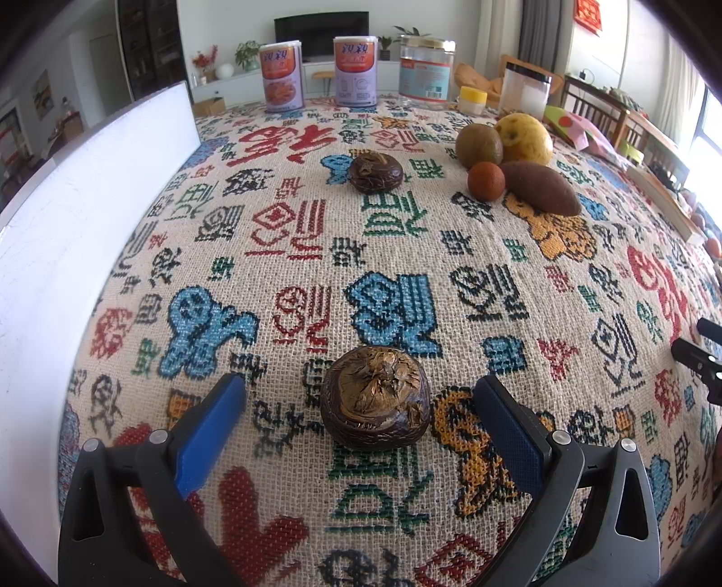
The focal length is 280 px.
Prompt: distance from camera to the yellow pear-like fruit seen at x=525, y=137? Use millimeters. Use a full sentence.
Response: Looking through the camera, the yellow pear-like fruit seen at x=525, y=137 is about 192 mm away.

Prompt: Quick one: depth of the dark brown wrinkled fruit seen at x=375, y=398? Use millimeters. Use a full sentence.
Response: The z-distance from the camera to the dark brown wrinkled fruit seen at x=375, y=398 is 86 mm.

Prompt: the depth at the plastic container seen at x=525, y=90? Use millimeters. Use a full sentence.
Response: In this image, the depth of the plastic container seen at x=525, y=90 is roughly 299 mm.

Prompt: From where this photo was taken, how far away is the sweet potato seen at x=541, y=187? Use millimeters. Use a full sentence.
Response: Seen from the camera, the sweet potato seen at x=541, y=187 lies at a depth of 174 mm.

Prompt: From where this photo was taken, how far away is the kiwi seen at x=478, y=146? Use millimeters. Tell me briefly.
Response: The depth of the kiwi seen at x=478, y=146 is 202 mm.

Prompt: Order point x=542, y=229 and point x=403, y=536 by distance to the camera: which is closest? Use a full sentence.
Response: The nearer to the camera, of point x=542, y=229 and point x=403, y=536, is point x=403, y=536.

Prompt: What's the camera depth reading for the small orange fruit seen at x=486, y=180? Use millimeters. Use a full sentence.
Response: The distance from the camera to the small orange fruit seen at x=486, y=180 is 178 mm.

Prompt: Quick one: depth of point x=438, y=291? Use millimeters. Use a full sentence.
Response: The distance between the camera and point x=438, y=291 comes out to 142 mm.

